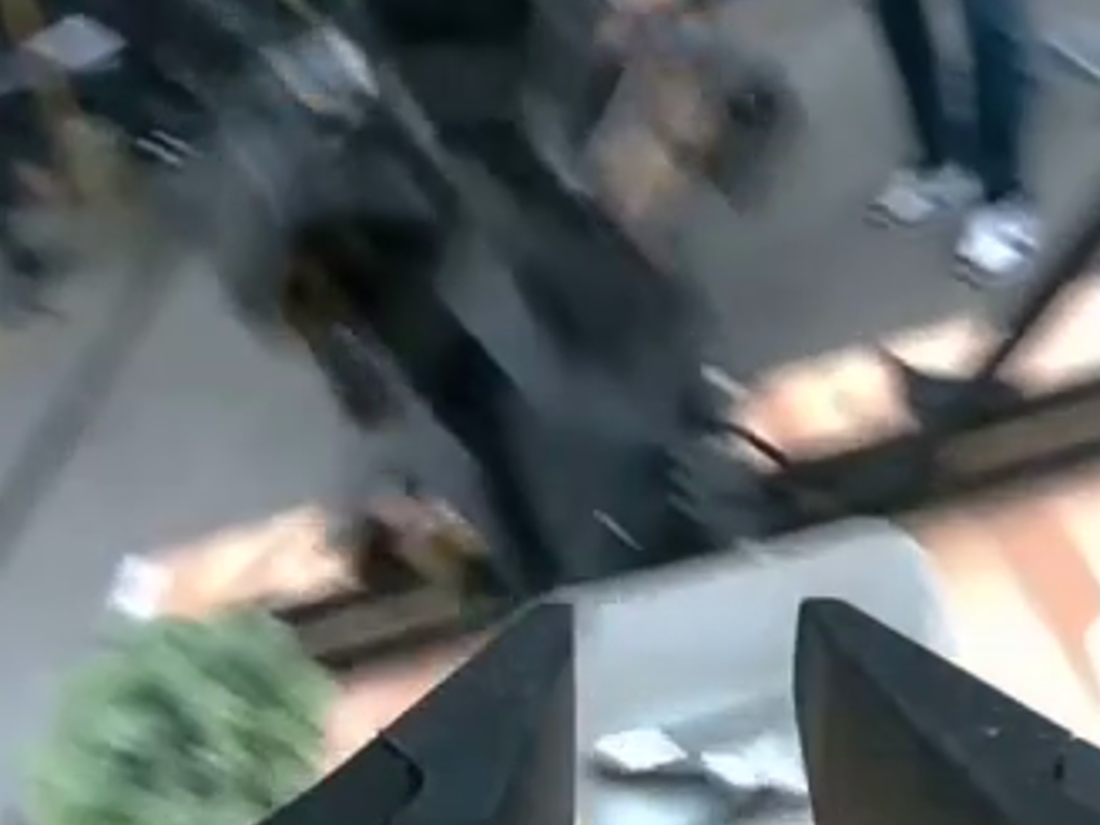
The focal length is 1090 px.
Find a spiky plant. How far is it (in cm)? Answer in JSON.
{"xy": [179, 752], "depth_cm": 48.1}
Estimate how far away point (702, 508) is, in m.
0.631
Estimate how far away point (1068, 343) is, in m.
0.718
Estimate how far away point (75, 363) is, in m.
3.802
